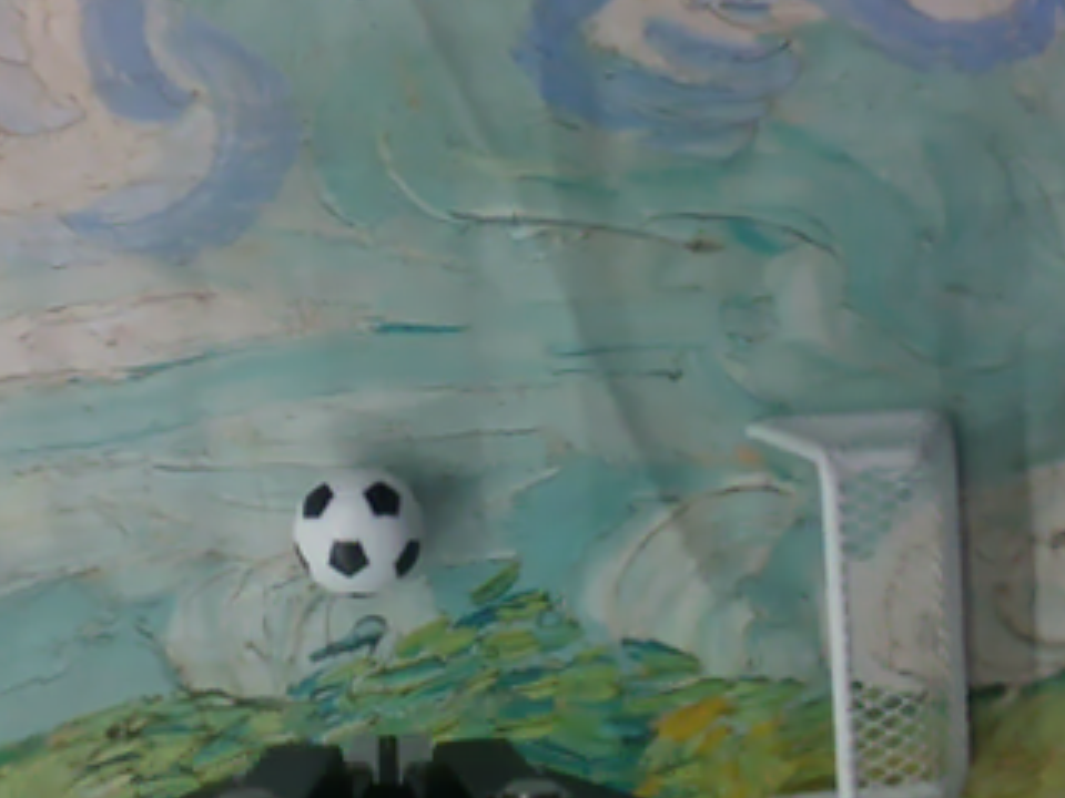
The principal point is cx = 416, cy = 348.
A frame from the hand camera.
Please provide the camera-relative position of the goal as an (x, y, z) triple in m, using the convention x right, y down, z forward.
[0.112, 0.025, 0.367]
Please state where the soccer ball is relative to the camera as three numbers (x, y, z) in m, using axes x right, y down, z forward.
[-0.015, 0.045, 0.383]
